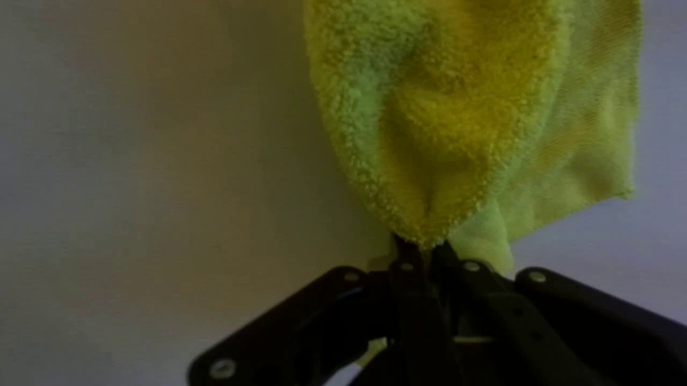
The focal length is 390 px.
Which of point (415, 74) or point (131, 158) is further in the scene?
point (131, 158)

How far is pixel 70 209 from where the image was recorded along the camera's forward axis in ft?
0.557

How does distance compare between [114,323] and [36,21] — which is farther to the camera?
[114,323]

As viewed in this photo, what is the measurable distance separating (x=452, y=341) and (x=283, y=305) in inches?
1.76

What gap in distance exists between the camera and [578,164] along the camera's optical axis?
0.653ft

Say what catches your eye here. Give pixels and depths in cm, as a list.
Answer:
- towel (456, 118): 13.7 cm

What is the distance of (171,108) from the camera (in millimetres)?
153

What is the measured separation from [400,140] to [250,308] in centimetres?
14.2

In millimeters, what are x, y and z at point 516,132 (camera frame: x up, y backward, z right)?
(21, -134, 58)

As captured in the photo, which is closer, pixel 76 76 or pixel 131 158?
pixel 76 76

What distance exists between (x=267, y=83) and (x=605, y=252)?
242 millimetres

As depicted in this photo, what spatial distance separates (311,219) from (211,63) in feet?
0.283

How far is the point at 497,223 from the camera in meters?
0.200

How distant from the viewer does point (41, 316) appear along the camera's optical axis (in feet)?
0.665

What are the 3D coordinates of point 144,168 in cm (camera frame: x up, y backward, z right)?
(1.1, -16.5, -8.4)

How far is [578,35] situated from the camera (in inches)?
6.19

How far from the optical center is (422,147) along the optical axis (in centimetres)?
14.0

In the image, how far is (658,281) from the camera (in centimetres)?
28.9
